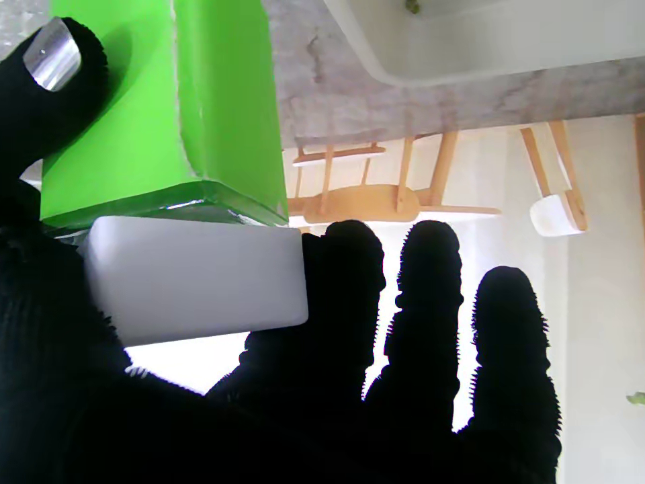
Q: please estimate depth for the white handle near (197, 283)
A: 8.2 centimeters
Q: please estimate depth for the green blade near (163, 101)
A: 9.6 centimeters
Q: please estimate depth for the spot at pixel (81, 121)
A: 9.7 centimeters
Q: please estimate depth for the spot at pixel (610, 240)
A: 37.7 centimeters
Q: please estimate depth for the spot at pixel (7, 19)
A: 27.7 centimeters
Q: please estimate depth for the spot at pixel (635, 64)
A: 31.0 centimeters
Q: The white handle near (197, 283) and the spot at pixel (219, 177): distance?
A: 3.1 centimeters
